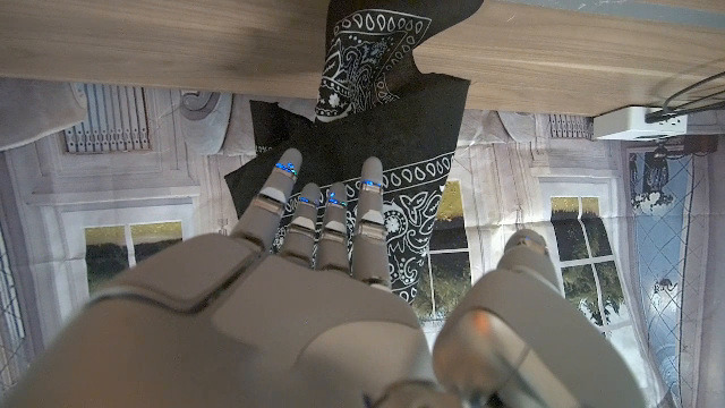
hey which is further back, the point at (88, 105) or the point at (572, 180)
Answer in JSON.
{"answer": "point at (572, 180)"}
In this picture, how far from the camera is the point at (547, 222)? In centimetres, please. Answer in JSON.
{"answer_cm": 50.4}
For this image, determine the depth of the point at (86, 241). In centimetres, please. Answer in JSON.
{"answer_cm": 45.0}
